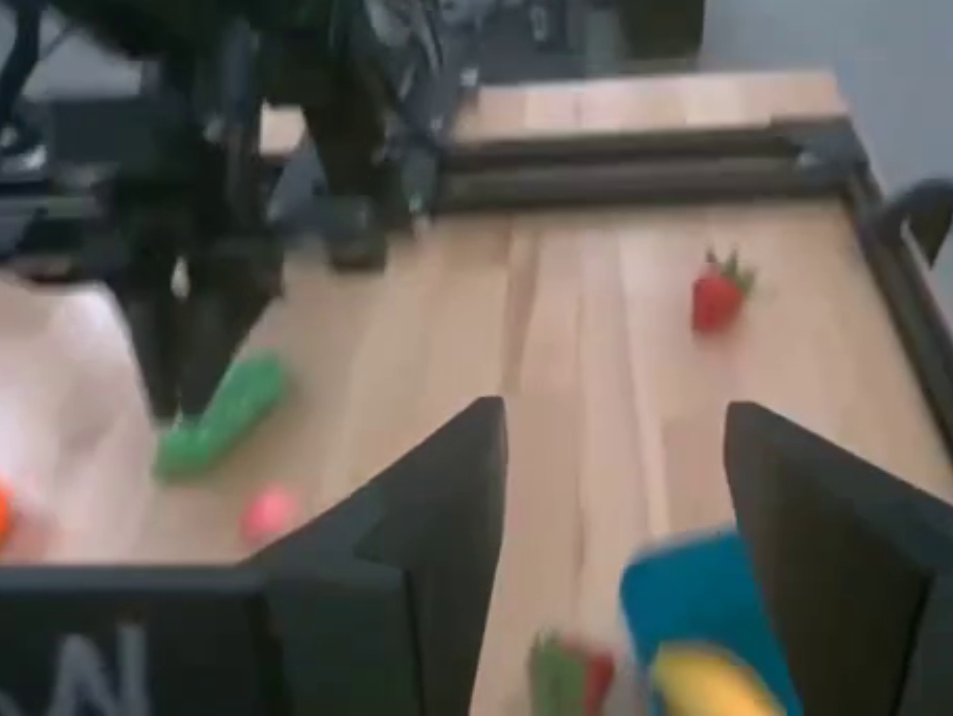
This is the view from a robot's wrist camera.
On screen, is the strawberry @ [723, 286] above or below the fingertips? Above
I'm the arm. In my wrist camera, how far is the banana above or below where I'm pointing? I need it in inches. Down 6.5 inches
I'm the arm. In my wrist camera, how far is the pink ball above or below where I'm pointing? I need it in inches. Down 5.7 inches
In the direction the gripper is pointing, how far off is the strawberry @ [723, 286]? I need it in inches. 11.6 inches
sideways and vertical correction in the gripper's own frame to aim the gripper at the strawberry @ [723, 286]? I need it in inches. Right 3.6 inches, down 2.3 inches
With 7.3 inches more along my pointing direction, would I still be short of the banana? No
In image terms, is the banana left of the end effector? No
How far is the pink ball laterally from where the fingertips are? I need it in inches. Left 5.8 inches
